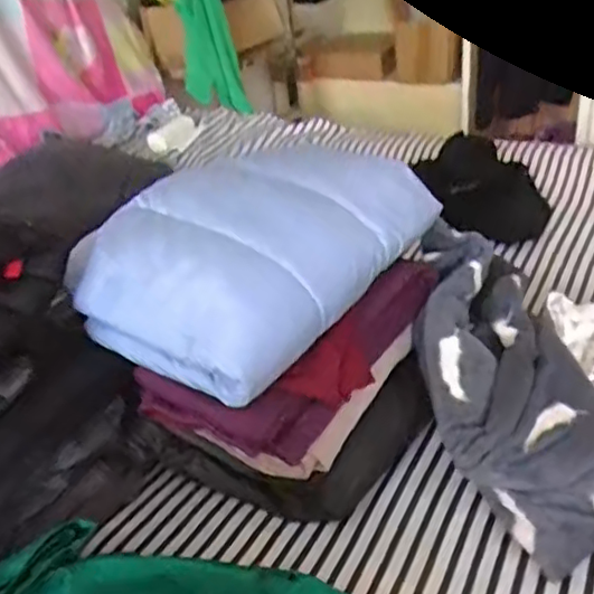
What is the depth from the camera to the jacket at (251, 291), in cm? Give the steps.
Opposite edges: (128, 359), (341, 149)
Real span parallel to the image plane ≈ 32.4 cm
Apparent span = √((341 − 128)² + (359 − 149)²) = 299 px
Focal length ≈ 700 px
Depth = focal length × real span / apparent span = 700 × 32.4 / 299 = 75.9 cm
